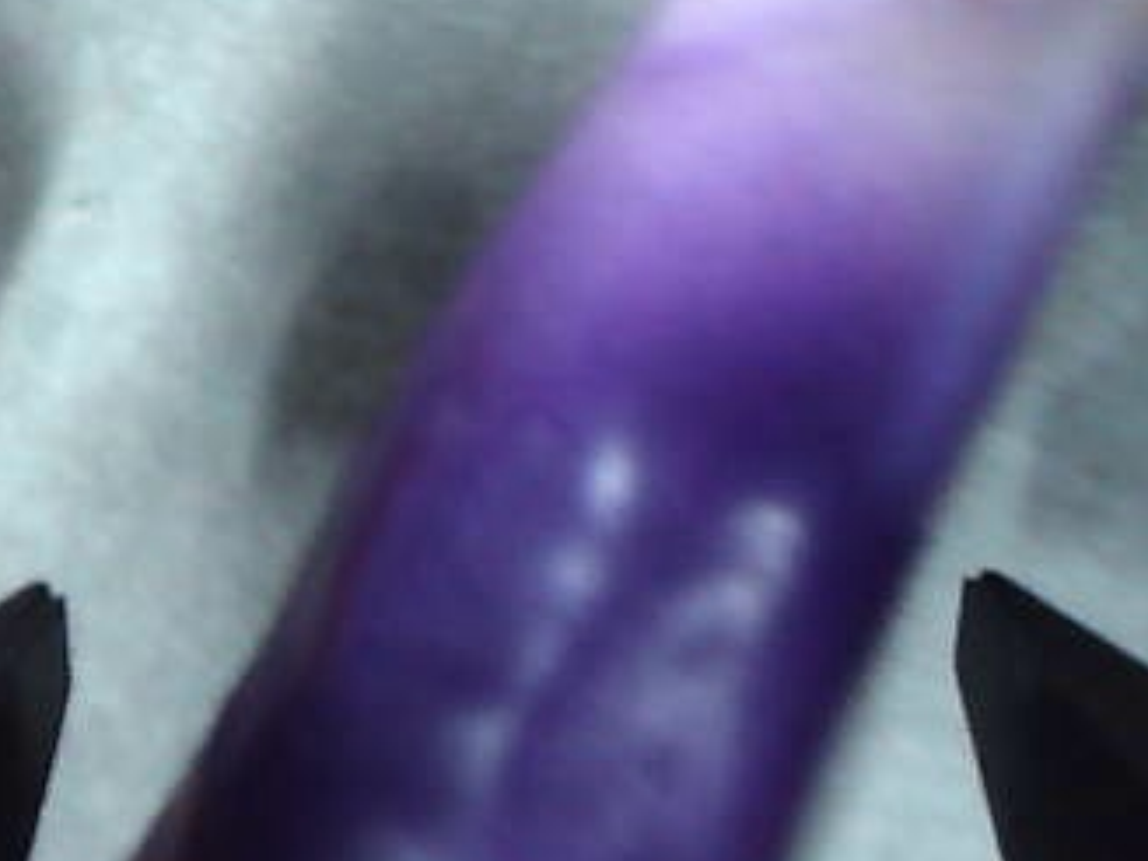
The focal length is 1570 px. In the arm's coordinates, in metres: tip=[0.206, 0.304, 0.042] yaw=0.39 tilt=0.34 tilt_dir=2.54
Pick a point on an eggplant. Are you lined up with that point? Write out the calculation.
Eggplant: pixel (659, 572)
Spot straight below the gripper: (523, 629)
Offset right in the image ~ 0.012 m
Offset up in the image ~ 0.011 m
Image right, in the arm's axes = (cos(yaw), sin(yaw)) = (cos(0.39), sin(0.39)) = (0.925, 0.380)
Image up, in the arm's axes = (-sin(yaw), cos(yaw)) = (-0.380, 0.925)
Move = offset right * image right + offset up * image up = 0.012 * (0.925, 0.380) + 0.011 * (-0.380, 0.925) = (0.007, 0.015) m
Target = tip + move = (0.206, 0.304) + (0.007, 0.015) = (0.213, 0.319) m
Distance to move = sqrt(0.007**2 + 0.015**2) = 0.017 m
Lined up (within 0.02 m)? 0.017 < 0.02, so yes
